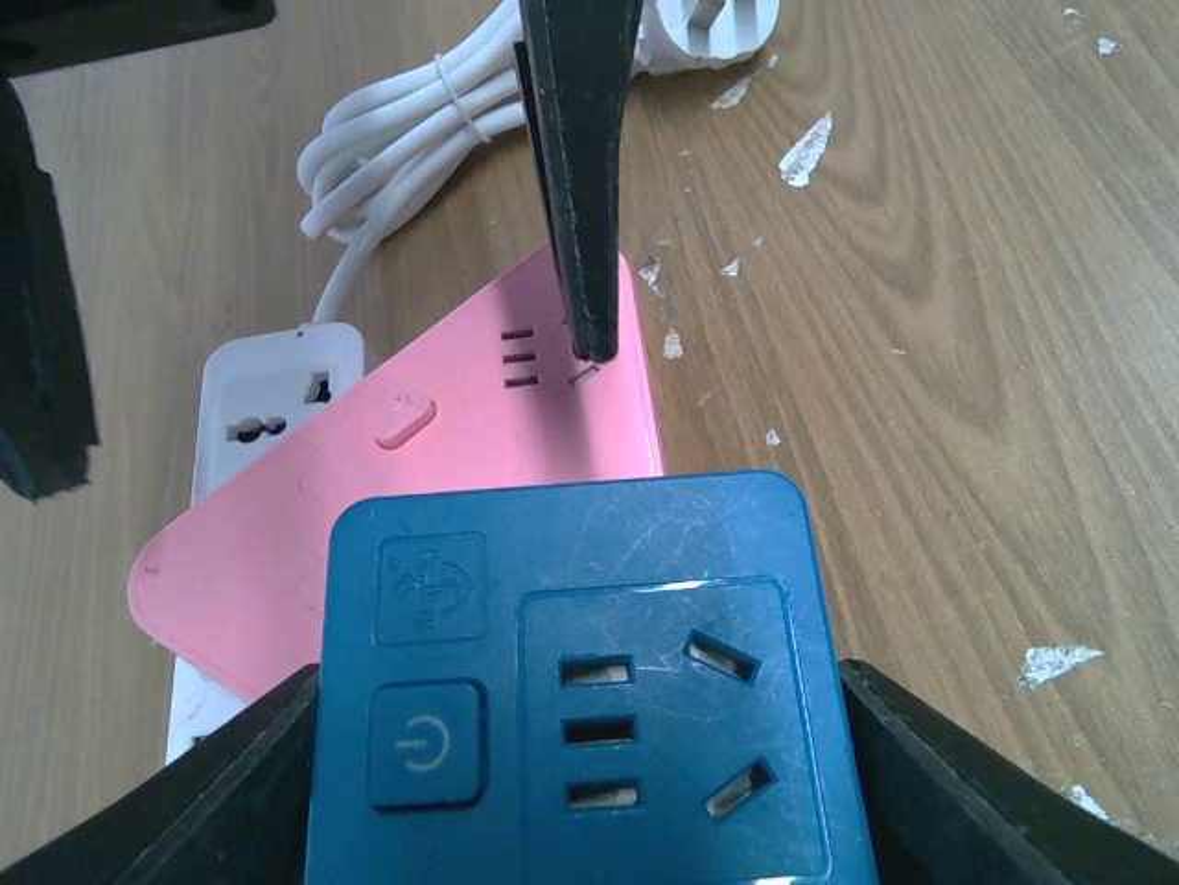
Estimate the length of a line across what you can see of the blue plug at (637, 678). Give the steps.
Physical size ≈ 5.7 cm
Edges: (321, 678), (837, 678)
Apparent size = 837 - 321 = 516 px
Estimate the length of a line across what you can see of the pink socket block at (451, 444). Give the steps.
Physical size ≈ 12.0 cm
Edges: (135, 620), (639, 340)
Apparent size = sqrt((639 - 135)^2 + (620 - 340)^2) = 577 px
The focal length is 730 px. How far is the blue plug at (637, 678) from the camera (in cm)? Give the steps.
Depth = focal length * physical size / apparent size = 730 * 5.7 / 516 = 8.1 cm
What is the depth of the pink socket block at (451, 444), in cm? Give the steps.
Depth = focal length * physical size / apparent size = 730 * 12.0 / 577 = 15.2 cm
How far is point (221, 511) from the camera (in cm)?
15.3
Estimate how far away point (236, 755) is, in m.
0.068
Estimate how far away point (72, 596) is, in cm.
28.3
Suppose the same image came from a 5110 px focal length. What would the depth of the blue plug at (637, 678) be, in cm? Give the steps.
Depth = focal length * physical size / apparent size = 5110 * 5.7 / 516 = 56.4 cm
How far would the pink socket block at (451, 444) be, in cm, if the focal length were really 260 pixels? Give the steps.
Depth = focal length * physical size / apparent size = 260 * 12.0 / 577 = 5.4 cm
